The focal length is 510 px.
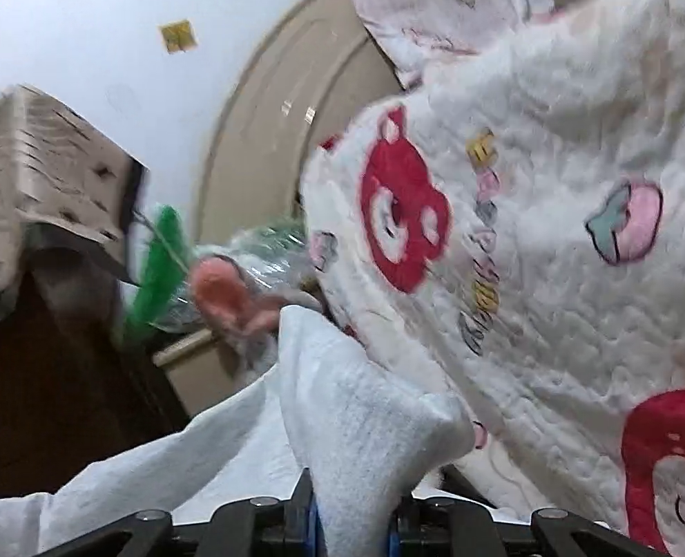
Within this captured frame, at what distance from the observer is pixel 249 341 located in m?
0.732

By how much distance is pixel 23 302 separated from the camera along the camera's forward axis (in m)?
0.501

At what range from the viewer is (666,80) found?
0.287 m

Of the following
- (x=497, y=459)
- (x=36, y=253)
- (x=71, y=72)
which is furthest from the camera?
(x=71, y=72)

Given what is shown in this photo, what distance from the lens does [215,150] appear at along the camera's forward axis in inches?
43.62

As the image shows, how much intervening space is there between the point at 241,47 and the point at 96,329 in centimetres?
78.2

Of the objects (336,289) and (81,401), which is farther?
(336,289)

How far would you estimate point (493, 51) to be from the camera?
0.475 metres

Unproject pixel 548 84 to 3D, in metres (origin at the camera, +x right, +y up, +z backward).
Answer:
(0.172, 0.171, -0.393)

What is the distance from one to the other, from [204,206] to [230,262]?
1.235 ft

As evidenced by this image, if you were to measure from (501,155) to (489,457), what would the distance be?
1.192 feet

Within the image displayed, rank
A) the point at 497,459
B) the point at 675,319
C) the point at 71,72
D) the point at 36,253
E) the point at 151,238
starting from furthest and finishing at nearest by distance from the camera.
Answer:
the point at 71,72, the point at 151,238, the point at 497,459, the point at 36,253, the point at 675,319

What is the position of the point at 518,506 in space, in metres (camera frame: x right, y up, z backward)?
(0.212, -0.265, -0.542)

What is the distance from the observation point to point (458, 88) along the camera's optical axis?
1.708 feet

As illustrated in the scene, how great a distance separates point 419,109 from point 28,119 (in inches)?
17.42

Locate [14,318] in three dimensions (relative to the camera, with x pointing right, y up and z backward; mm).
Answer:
(-370, -31, -496)

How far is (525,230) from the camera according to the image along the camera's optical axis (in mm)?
453

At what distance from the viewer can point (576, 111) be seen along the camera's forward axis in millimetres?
374

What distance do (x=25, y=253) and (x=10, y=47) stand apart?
0.880m

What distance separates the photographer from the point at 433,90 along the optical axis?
585mm

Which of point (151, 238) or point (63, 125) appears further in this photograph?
point (151, 238)

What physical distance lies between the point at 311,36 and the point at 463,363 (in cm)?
93.3

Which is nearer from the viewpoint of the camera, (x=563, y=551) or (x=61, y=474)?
(x=563, y=551)
